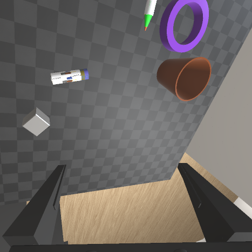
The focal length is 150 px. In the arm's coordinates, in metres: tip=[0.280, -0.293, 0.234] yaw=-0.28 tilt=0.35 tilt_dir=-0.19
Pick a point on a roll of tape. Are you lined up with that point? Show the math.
Roll of tape: at (198, 24)
Spot straight below the gripper: (71, 81)
Error right in the picture ~ 0.292 m
Error up in the picture ~ 0.092 m
Picture right, in the arm's axes = (cos(yaw), sin(yaw)) = (cos(-0.28), sin(-0.28)) = (0.961, -0.276)
Picture up, in the arm's axes = (-sin(yaw), cos(yaw)) = (0.276, 0.961)
Move = error right * picture right + error up * picture up = 0.292 * (0.961, -0.276) + 0.092 * (0.276, 0.961) = (0.306, 0.008) m
New position = tip + move = (0.280, -0.293) + (0.306, 0.008) = (0.586, -0.285) m
Distance to move = sqrt(0.306**2 + 0.008**2) = 0.306 m
Lined up (within 0.02 m)? 0.306 >= 0.02, so no
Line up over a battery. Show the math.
Battery: at (70, 76)
Spot straight below the gripper: (71, 81)
Error right in the picture ~ -0.002 m
Error up in the picture ~ 0.010 m
Picture right, in the arm's axes = (cos(yaw), sin(yaw)) = (cos(-0.28), sin(-0.28)) = (0.961, -0.276)
Picture up, in the arm's axes = (-sin(yaw), cos(yaw)) = (0.276, 0.961)
Move = error right * picture right + error up * picture up = -0.002 * (0.961, -0.276) + 0.010 * (0.276, 0.961) = (0.001, 0.010) m
New position = tip + move = (0.280, -0.293) + (0.001, 0.010) = (0.281, -0.283) m
Distance to move = sqrt(0.001**2 + 0.010**2) = 0.010 m
Lined up already (within 0.02 m)? 0.010 < 0.02, so yes
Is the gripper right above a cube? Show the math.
Cube: at (36, 121)
Spot straight below the gripper: (71, 81)
Error right in the picture ~ -0.078 m
Error up in the picture ~ -0.065 m
Picture right, in the arm's axes = (cos(yaw), sin(yaw)) = (cos(-0.28), sin(-0.28)) = (0.961, -0.276)
Picture up, in the arm's axes = (-sin(yaw), cos(yaw)) = (0.276, 0.961)
Move = error right * picture right + error up * picture up = -0.078 * (0.961, -0.276) + (-0.065) * (0.276, 0.961) = (-0.093, -0.041) m
New position = tip + move = (0.280, -0.293) + (-0.093, -0.041) = (0.187, -0.334) m
Distance to move = sqrt((-0.093)**2 + (-0.041)**2) = 0.102 m
Lined up (within 0.02 m)? 0.102 >= 0.02, so no
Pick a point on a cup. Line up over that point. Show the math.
Cup: at (187, 78)
Spot straight below the gripper: (71, 81)
Error right in the picture ~ 0.277 m
Error up in the picture ~ -0.017 m
Picture right, in the arm's axes = (cos(yaw), sin(yaw)) = (cos(-0.28), sin(-0.28)) = (0.961, -0.276)
Picture up, in the arm's axes = (-sin(yaw), cos(yaw)) = (0.276, 0.961)
Move = error right * picture right + error up * picture up = 0.277 * (0.961, -0.276) + (-0.017) * (0.276, 0.961) = (0.262, -0.093) m
New position = tip + move = (0.280, -0.293) + (0.262, -0.093) = (0.542, -0.386) m
Distance to move = sqrt(0.262**2 + (-0.093)**2) = 0.278 m
Lined up already (within 0.02 m)? 0.278 >= 0.02, so no
